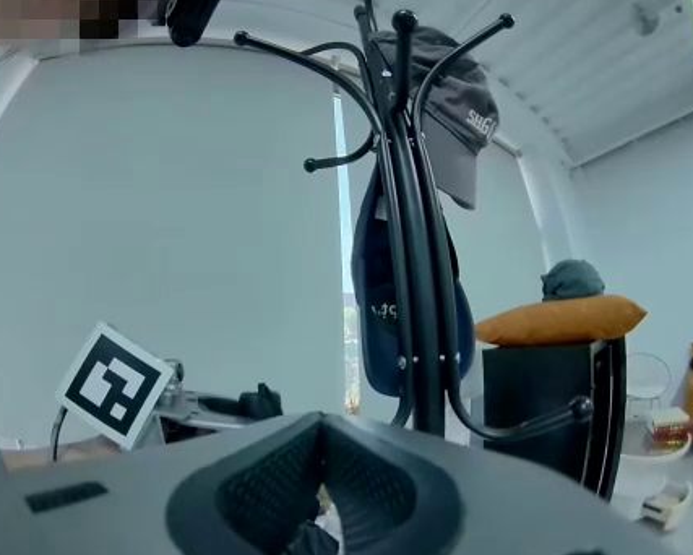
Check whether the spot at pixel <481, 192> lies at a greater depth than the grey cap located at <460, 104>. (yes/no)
yes
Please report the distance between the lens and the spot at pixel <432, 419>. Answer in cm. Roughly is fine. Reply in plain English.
Roughly 19cm from the viewpoint.
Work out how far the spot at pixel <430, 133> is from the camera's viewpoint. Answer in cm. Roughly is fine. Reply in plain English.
Somewhere near 27cm.
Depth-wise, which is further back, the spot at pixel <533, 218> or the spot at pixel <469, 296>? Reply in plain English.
Looks like the spot at pixel <533, 218>.
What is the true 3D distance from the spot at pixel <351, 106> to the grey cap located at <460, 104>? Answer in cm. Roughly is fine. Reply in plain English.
About 109cm.
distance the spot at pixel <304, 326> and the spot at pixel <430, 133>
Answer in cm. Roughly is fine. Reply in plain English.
Approximately 66cm.
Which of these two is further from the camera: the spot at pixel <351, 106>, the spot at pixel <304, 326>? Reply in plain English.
It would be the spot at pixel <351, 106>.
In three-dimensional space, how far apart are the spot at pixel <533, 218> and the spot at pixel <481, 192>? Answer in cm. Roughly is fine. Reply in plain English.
Best guess: 67cm.
